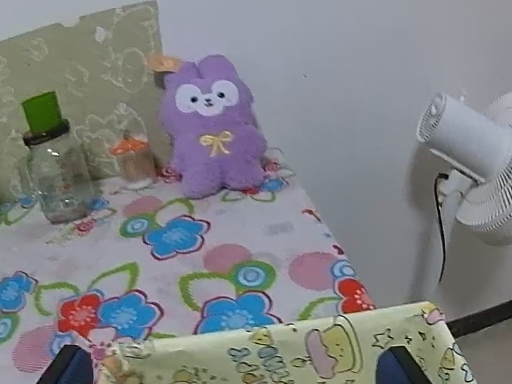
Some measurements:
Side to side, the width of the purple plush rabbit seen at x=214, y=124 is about 13 cm.
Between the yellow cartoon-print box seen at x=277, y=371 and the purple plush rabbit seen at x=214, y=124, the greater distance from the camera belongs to the purple plush rabbit.
